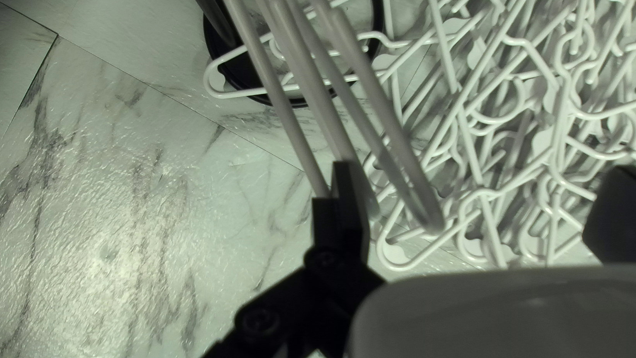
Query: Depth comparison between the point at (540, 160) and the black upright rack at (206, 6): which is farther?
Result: The point at (540, 160).
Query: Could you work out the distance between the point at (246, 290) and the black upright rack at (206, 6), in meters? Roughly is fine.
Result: About 0.23 m.
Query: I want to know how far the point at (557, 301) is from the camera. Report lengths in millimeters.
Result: About 79 mm.
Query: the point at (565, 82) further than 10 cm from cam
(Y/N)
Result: Y.
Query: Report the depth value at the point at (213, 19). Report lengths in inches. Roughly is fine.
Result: About 12 in.
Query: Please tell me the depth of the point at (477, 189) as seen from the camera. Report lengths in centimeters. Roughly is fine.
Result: About 35 cm.
